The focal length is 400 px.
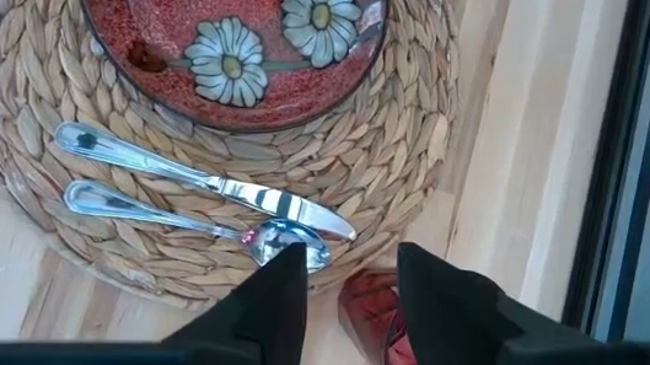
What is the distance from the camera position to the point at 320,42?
30.0cm

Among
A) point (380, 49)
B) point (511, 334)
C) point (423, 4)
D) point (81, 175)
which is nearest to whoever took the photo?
point (511, 334)

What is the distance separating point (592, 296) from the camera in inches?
14.25

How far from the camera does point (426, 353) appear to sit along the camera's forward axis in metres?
0.085

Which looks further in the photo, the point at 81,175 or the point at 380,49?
the point at 380,49

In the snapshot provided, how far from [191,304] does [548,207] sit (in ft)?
1.069

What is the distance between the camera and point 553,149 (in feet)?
1.254

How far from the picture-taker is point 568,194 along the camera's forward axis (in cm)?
38.3

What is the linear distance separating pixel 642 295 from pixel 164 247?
0.433 m

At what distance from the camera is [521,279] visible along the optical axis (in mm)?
362

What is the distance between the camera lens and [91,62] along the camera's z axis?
0.880ft

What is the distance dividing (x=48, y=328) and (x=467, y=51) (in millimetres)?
393

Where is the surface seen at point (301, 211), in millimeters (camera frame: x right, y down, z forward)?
(-17, 22, 292)

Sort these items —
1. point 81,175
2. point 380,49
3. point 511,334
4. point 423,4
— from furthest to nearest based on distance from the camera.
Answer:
1. point 423,4
2. point 380,49
3. point 81,175
4. point 511,334

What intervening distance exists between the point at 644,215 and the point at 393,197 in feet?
0.859

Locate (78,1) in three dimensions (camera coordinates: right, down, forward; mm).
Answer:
(-167, -122, 269)

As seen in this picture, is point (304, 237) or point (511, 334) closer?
point (511, 334)

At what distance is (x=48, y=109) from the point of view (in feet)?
0.848

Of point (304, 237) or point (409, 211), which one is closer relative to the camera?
point (304, 237)

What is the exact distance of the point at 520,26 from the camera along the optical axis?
38.1 cm

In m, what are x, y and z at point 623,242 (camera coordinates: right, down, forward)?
(0.279, 0.056, 0.373)

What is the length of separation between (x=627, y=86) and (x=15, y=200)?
526 mm
